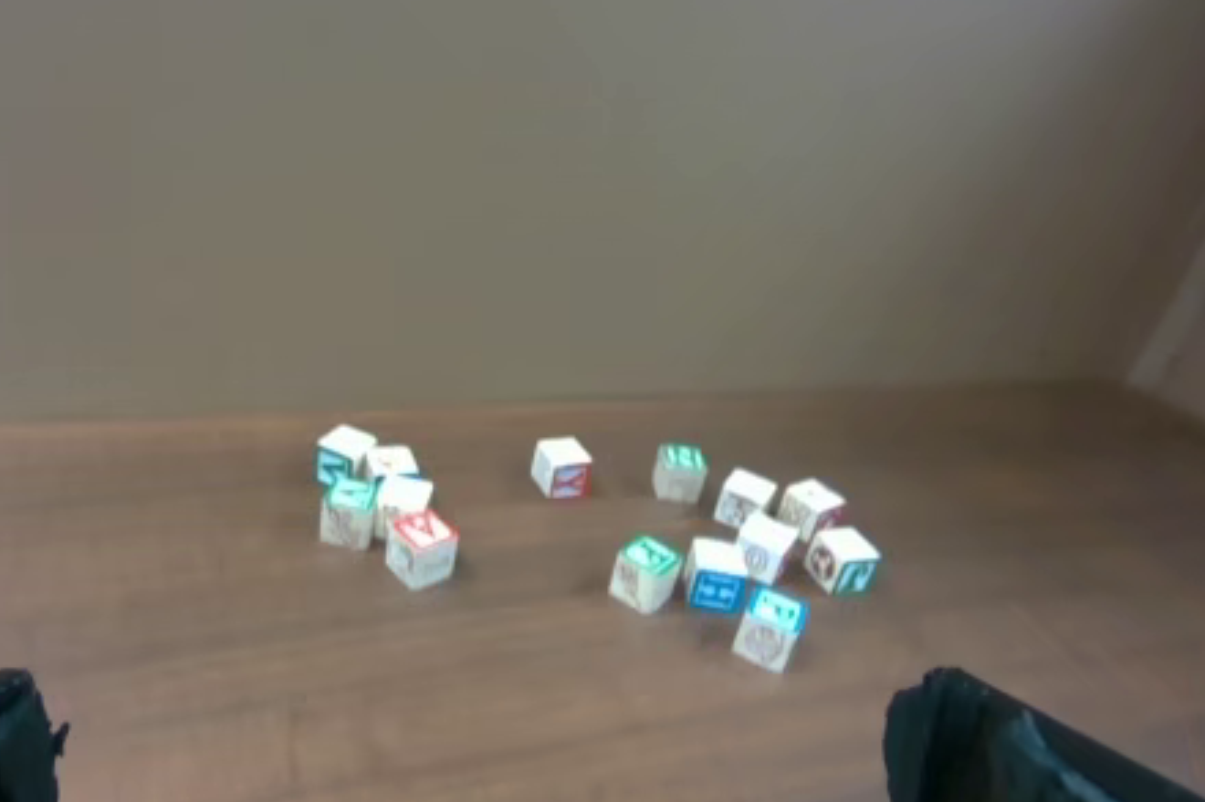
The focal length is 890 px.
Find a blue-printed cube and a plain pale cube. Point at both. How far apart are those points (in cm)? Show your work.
Blue-printed cube: pixel (716, 576), depth ≈ 51.6 cm
Plain pale cube: pixel (642, 581), depth ≈ 51.2 cm
Gap across the image ≈ 4.4 cm
Depth gap = 51.6 - 51.2 = 0.4 cm
Total distance = sqrt(gap across the image^2 + depth gap^2) = sqrt(4.4^2 + 0.4^2) = 4.4 cm
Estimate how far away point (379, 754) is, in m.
0.406
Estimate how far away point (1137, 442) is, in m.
0.820
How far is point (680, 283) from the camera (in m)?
0.718
